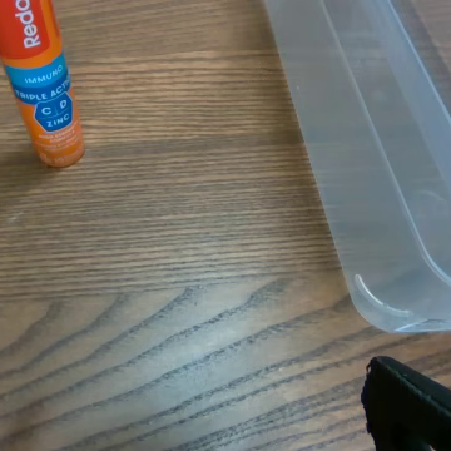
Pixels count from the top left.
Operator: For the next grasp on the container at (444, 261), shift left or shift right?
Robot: right
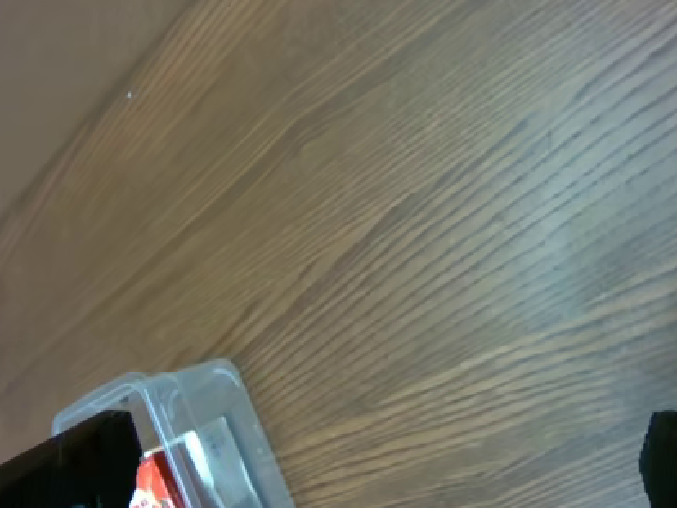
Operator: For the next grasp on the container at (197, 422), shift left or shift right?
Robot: left
